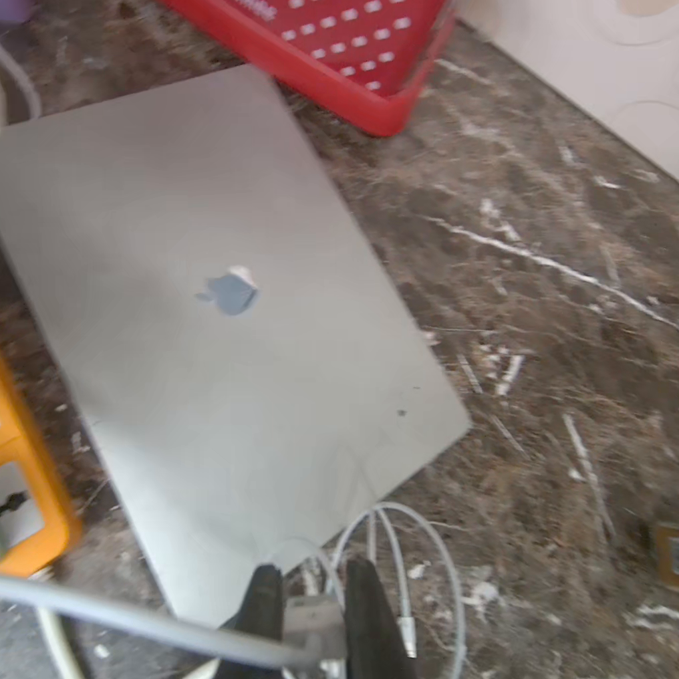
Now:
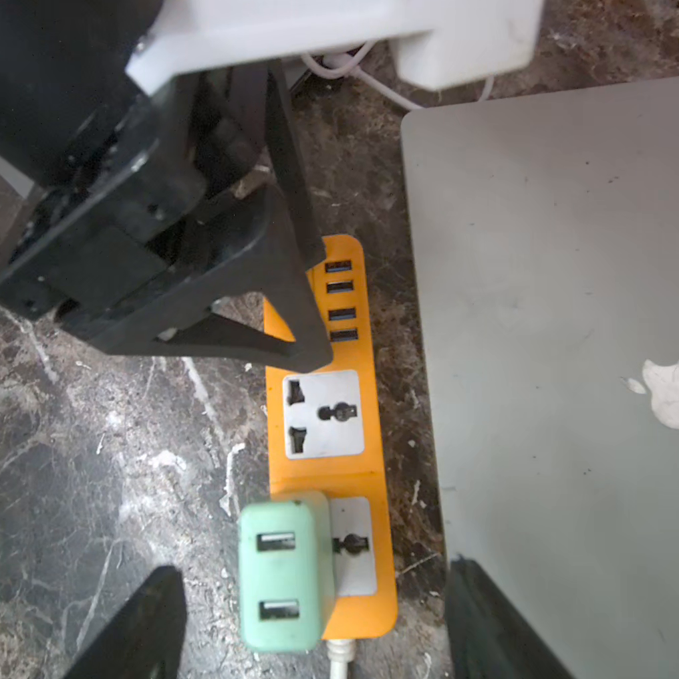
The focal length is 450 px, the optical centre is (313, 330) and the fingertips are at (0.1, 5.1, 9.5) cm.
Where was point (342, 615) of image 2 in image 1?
[16, 558]
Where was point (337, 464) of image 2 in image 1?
out of view
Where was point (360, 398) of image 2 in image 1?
out of view
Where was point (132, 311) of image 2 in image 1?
out of view
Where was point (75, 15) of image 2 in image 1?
out of view
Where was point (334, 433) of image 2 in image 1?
out of view
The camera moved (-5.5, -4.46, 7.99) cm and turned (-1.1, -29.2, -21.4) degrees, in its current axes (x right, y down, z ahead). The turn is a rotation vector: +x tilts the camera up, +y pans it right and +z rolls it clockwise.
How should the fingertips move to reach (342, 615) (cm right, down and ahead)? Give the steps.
Same point in image 1: (16, 558)
Lens distortion: small
Corrected for the turn = (16, 558) rotated by (1.1, 29.2, 21.4) degrees = (231, 443)
Disparity in y = 443 - 615 = -172 px
Pixels from centre = 443 - 330 = 113 px
Depth = (focal length * move down - pixels from centre * move ahead) / disparity = (450 * (-4.46) - 113 * 7.99) / (-172) = (-2007 - 902.87) / (-172) = -2909.87 / (-172) = 16.9 cm
Right of the camera: about 1.1 cm
Down from the camera: about 10.0 cm
Offset = (right, down, depth) - fingertips = (1.1, 10.0, 16.9) - (0.1, 5.1, 9.5) = (1.0, 4.9, 7.4) cm
Between the fingers? no
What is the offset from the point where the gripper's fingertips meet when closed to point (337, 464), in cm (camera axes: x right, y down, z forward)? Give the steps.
Same point in image 1: out of view, so can't triangulate
Depth: about 18.8 cm
Right of the camera: about 1.0 cm
Down from the camera: about 5.2 cm
Offset = (right, down, depth) - fingertips = (1.0, 5.2, 18.8) - (0.1, 5.1, 9.5) = (0.9, 0.1, 9.3) cm
Between the fingers? no
